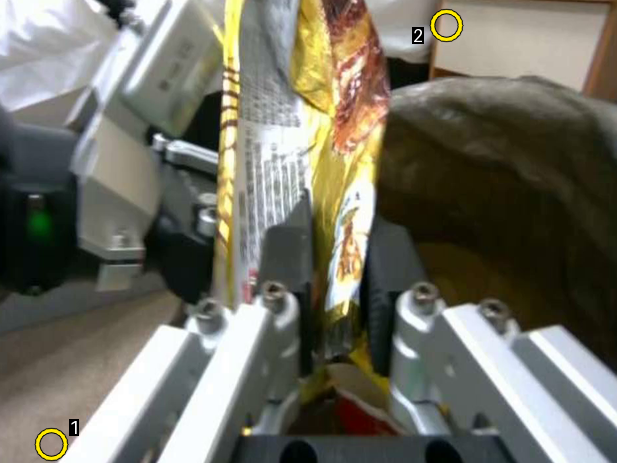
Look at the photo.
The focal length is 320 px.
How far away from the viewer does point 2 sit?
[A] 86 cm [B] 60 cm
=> [A] 86 cm
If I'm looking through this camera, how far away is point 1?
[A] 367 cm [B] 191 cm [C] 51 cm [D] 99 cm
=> [C] 51 cm
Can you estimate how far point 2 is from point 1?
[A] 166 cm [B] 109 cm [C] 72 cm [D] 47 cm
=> [B] 109 cm
